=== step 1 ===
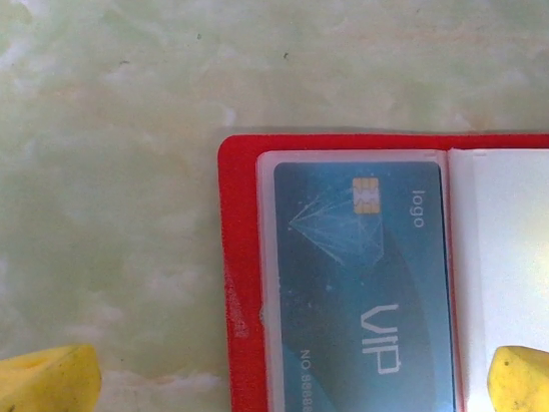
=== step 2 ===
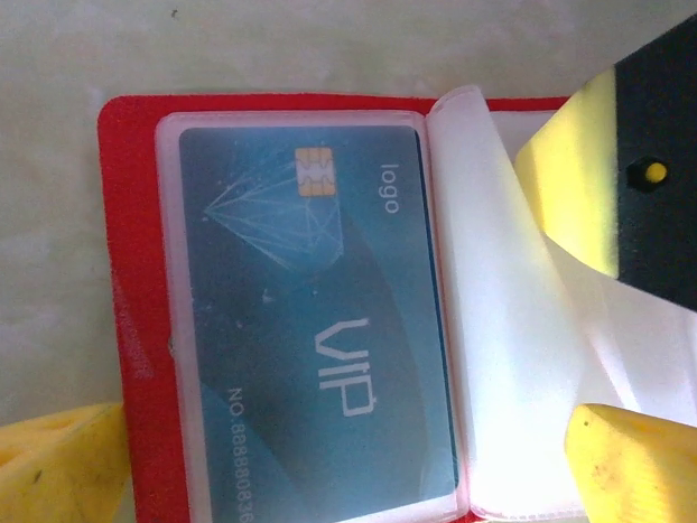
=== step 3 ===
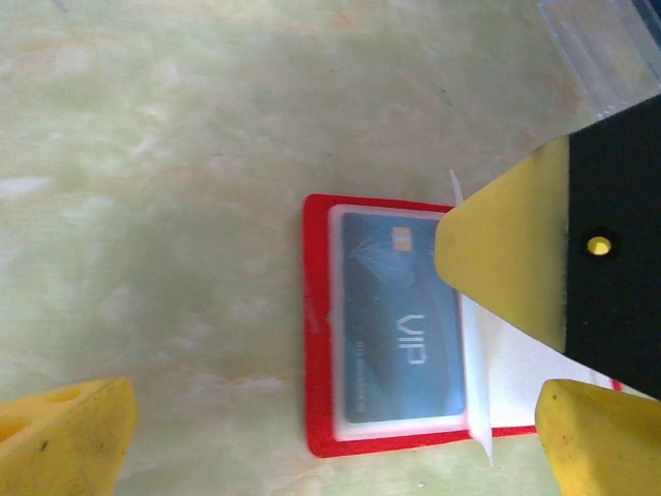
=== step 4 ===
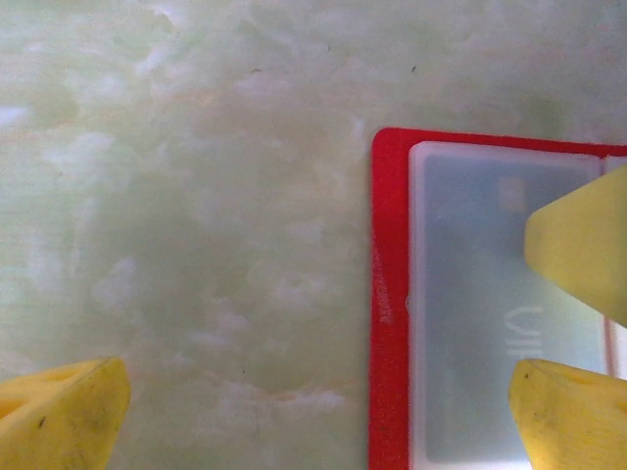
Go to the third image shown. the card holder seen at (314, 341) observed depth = 0.168 m
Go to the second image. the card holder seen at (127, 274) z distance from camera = 0.090 m
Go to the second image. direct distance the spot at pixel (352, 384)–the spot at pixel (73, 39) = 0.102 m
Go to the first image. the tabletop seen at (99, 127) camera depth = 0.122 m
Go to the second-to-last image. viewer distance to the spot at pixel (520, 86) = 0.239 m
